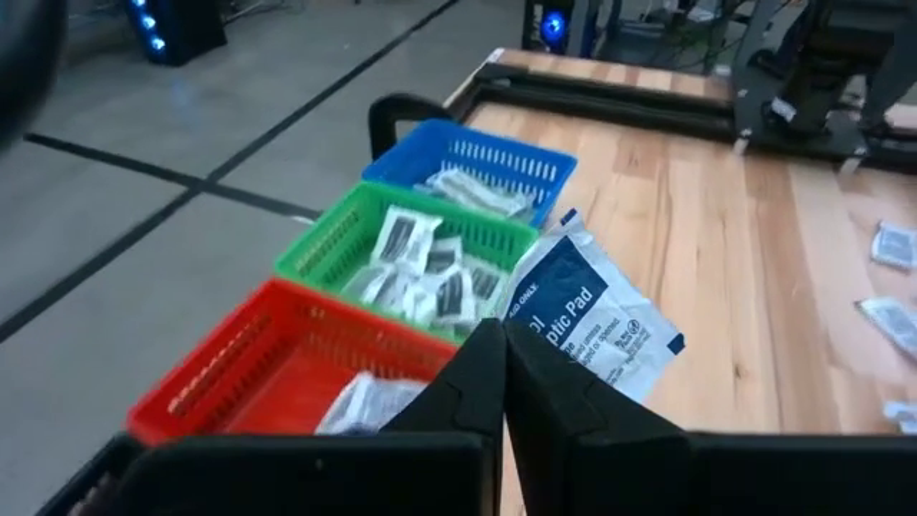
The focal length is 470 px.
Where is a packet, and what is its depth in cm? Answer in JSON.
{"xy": [409, 227], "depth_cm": 36.0}
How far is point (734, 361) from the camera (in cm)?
31.7
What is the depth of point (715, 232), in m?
0.415
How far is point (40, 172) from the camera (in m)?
2.100
